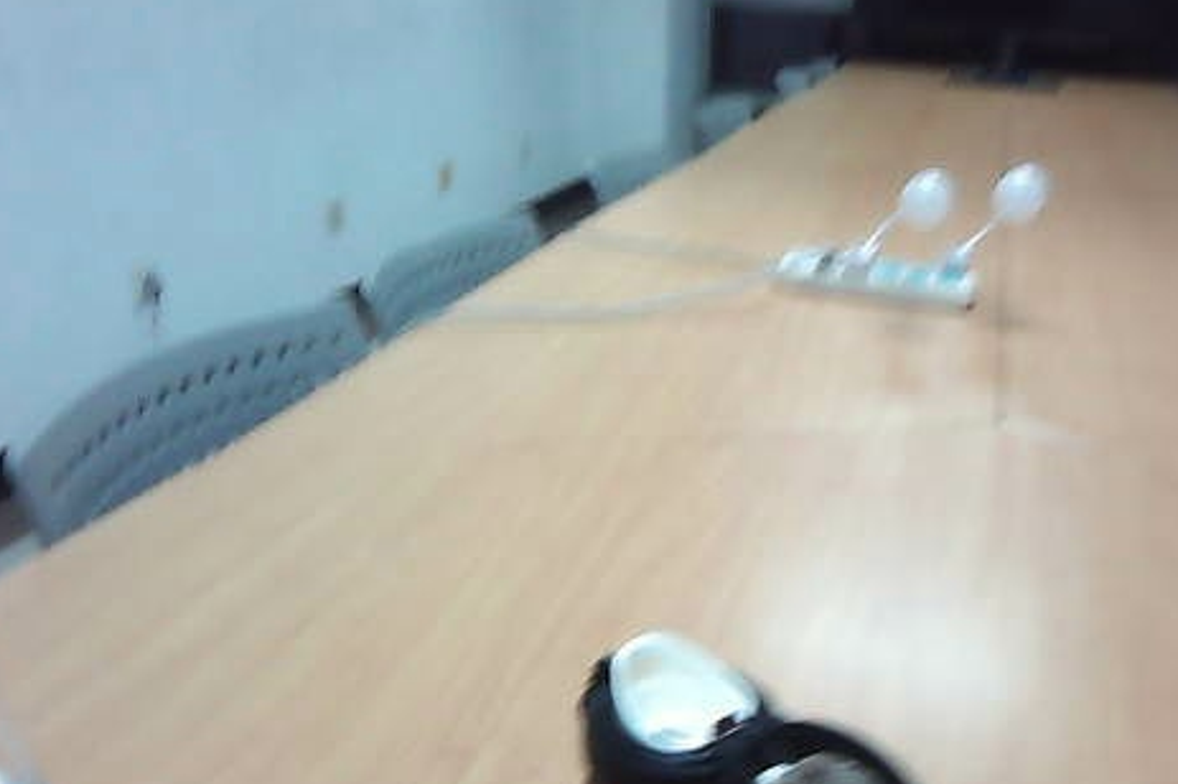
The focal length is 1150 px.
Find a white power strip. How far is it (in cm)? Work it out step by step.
Pixel: (805, 268)
Edge pixels: (780, 263), (974, 290)
Size in the image = √((974 - 780)² + (290 - 263)²) = 196 px
Physical size ≈ 30.0 cm
Depth = focal length · physical size / size in the image = 1150 · 30.0 / 196 = 176.0 cm
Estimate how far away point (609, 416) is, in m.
1.221
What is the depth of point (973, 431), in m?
1.231
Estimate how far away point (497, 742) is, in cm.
69.6
